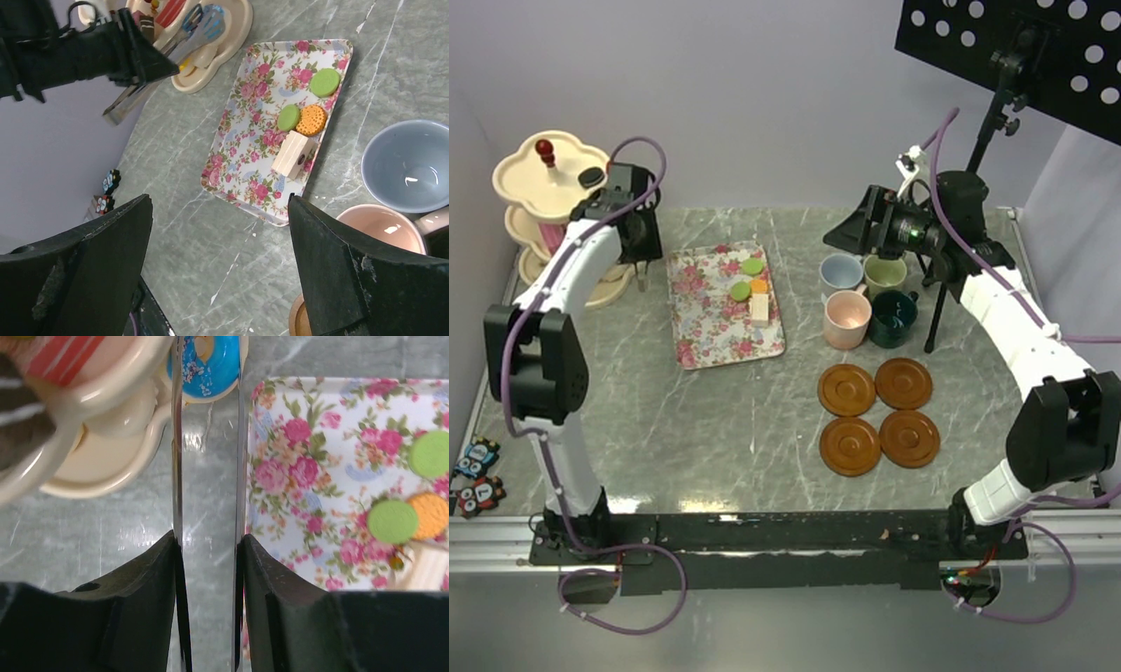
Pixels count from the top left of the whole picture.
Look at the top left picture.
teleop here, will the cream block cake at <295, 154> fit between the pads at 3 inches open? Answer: Yes
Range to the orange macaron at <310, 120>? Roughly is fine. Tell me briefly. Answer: The distance between the lens and the orange macaron at <310, 120> is 16 inches.
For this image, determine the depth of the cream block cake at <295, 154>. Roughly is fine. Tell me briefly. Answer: From the viewpoint of this photo, the cream block cake at <295, 154> is 16 inches away.
